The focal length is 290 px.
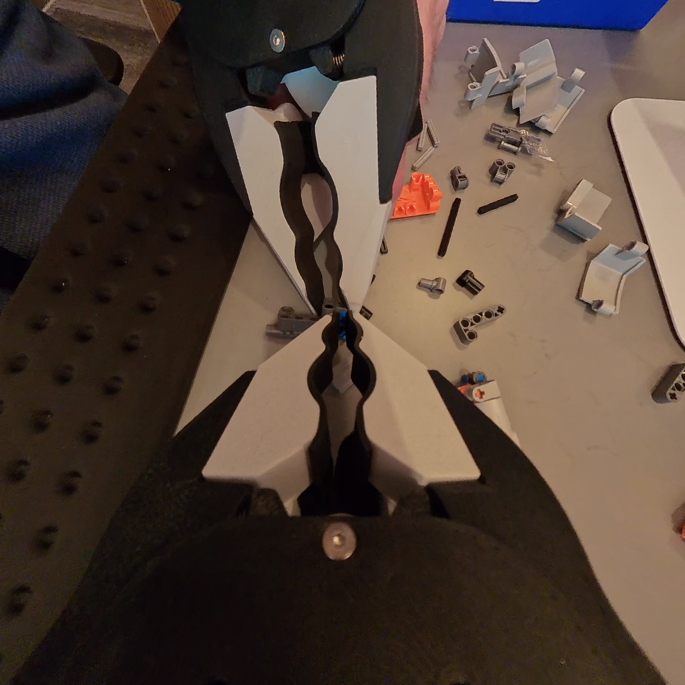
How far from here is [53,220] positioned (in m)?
0.175

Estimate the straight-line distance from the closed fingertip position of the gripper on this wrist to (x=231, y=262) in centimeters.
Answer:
7.9

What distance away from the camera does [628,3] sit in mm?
243

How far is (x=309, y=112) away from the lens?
13.3 cm

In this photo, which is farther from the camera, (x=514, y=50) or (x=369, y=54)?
(x=514, y=50)

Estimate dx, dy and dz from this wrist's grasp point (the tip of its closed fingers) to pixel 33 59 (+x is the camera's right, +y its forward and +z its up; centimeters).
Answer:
(-17.5, 1.0, 14.5)

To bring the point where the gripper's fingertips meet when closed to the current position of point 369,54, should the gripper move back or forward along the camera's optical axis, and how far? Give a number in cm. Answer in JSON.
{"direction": "back", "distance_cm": 5.7}

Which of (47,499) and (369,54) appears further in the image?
(47,499)

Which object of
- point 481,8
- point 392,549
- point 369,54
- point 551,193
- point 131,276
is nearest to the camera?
point 392,549

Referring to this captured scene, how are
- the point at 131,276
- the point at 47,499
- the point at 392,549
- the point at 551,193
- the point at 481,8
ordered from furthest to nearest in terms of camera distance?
the point at 481,8 > the point at 551,193 > the point at 131,276 > the point at 47,499 > the point at 392,549

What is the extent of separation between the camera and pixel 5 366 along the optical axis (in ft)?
0.452

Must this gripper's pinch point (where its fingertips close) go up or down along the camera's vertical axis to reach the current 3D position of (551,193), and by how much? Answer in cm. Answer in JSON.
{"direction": "up", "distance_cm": 9.4}

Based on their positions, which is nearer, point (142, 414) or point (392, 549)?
point (392, 549)

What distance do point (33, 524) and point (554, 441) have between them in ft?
0.831

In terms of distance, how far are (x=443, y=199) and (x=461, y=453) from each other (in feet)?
0.626

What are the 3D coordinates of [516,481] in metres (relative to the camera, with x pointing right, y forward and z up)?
(0.038, 0.063, -0.030)

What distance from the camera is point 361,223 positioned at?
126 mm

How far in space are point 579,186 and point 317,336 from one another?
215 mm

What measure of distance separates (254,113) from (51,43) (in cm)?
17.8

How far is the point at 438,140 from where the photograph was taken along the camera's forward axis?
21.3cm

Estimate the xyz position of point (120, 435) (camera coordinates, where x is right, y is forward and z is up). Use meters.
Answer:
(-0.102, 0.132, -0.043)

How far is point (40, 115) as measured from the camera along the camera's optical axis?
163 millimetres

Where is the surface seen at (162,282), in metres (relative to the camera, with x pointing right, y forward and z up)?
(-0.096, 0.154, 0.032)

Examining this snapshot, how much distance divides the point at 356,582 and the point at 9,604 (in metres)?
0.163

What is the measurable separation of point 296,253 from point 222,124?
0.061 m

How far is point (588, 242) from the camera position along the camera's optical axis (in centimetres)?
19.9

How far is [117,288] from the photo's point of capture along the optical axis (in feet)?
0.496
